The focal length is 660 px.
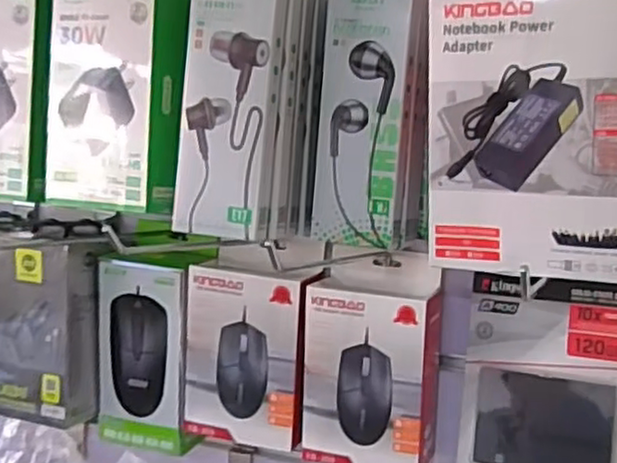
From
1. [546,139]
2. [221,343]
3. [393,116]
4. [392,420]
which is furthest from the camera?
[221,343]

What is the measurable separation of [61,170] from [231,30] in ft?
0.58

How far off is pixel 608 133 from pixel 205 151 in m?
0.26

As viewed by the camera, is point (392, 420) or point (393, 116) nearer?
point (393, 116)

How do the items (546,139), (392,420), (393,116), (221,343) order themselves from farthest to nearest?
(221,343), (392,420), (393,116), (546,139)

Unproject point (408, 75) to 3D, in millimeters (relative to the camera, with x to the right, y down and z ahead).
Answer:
(69, -107, 446)

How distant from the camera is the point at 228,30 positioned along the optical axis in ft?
1.46

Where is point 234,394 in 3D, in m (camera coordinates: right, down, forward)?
(-0.054, 0.129, 0.557)

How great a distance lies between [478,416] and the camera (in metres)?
0.49

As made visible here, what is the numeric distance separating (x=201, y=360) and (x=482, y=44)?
338 mm

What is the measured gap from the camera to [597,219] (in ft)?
1.23

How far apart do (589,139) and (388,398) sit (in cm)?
24.8

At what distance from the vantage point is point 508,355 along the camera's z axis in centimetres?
48.8

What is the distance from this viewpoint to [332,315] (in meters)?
0.51

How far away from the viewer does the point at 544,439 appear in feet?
1.75

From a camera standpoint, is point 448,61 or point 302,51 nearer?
point 448,61

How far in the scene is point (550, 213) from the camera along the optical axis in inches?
15.29

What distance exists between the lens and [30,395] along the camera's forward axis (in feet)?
1.99

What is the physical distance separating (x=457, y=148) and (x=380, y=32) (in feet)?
0.32

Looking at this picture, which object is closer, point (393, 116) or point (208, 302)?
point (393, 116)

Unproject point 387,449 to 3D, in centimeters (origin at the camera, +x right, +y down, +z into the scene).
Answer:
(6.2, 16.5, 50.8)

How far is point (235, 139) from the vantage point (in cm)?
44.7

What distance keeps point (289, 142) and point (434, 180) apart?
109 mm
